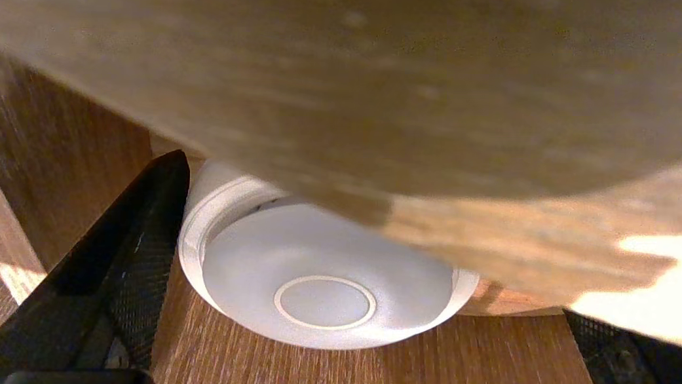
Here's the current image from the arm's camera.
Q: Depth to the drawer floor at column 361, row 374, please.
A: 186 millimeters.
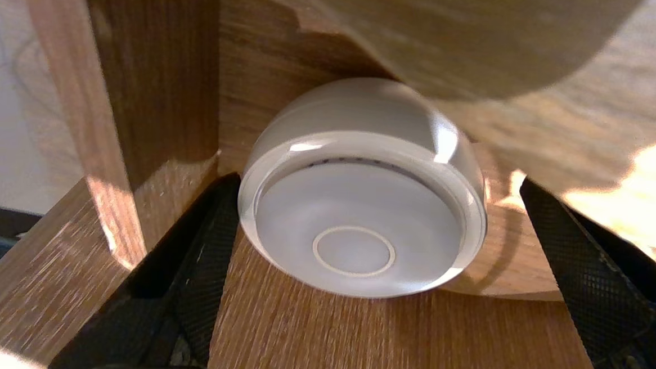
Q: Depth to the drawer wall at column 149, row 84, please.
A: 107 millimeters.
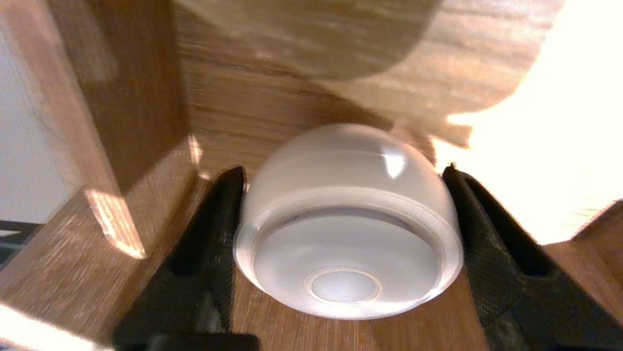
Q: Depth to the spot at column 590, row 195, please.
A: 174 millimeters.
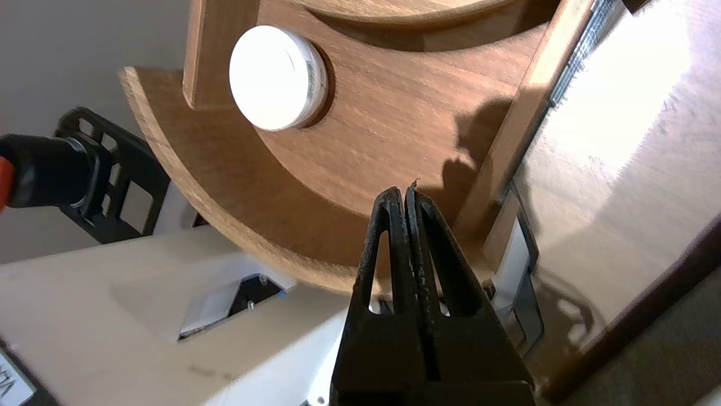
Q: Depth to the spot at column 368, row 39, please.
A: 302 millimeters.
